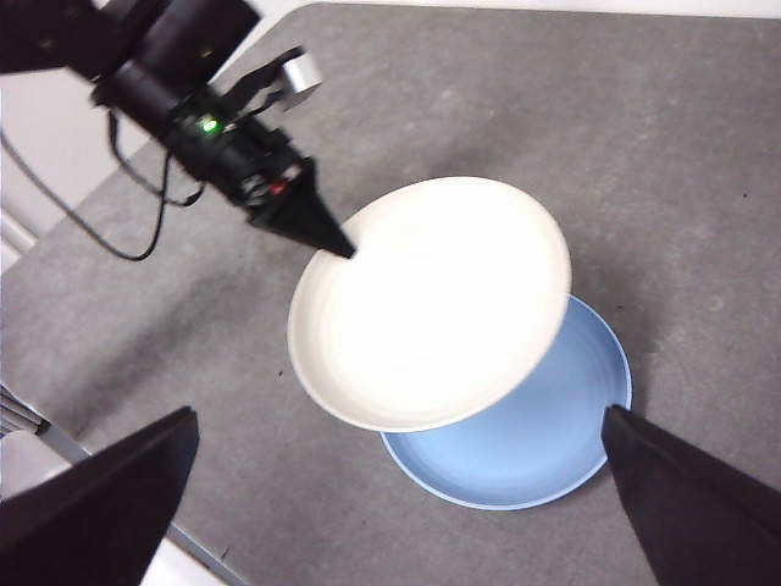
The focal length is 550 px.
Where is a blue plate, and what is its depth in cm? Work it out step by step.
Location: (548, 453)
Edges: (433, 493), (624, 357)
Size in pixels = √((624 - 433)² + (493 - 357)²) = 234 px
Real size ≈ 17.5 cm
Depth = focal length × real size / size in pixels = 550 × 17.5 / 234 = 41.1 cm
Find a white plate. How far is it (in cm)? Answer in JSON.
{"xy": [427, 300], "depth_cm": 39.0}
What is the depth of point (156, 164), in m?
0.799
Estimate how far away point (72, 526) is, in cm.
8.3
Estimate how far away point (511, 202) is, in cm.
36.9
